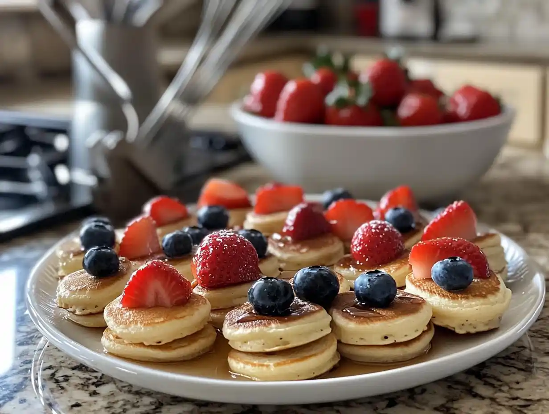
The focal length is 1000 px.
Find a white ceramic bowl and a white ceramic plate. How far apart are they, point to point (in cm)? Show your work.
White ceramic bowl: pixel (375, 154), depth ≈ 65.4 cm
White ceramic plate: pixel (295, 392), depth ≈ 42.0 cm
Difference in the image plane ≈ 12.6 cm
Depth difference = 65.4 - 42.0 = 23.4 cm
Distance = √(difference in the image plane² + depth difference²) = √(12.6² + 23.4²) = 26.6 cm
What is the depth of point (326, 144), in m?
0.66
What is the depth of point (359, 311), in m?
0.47
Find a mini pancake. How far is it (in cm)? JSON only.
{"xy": [165, 349], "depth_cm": 45.9}
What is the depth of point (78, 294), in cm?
49.7
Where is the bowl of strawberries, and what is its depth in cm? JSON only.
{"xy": [371, 130], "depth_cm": 65.4}
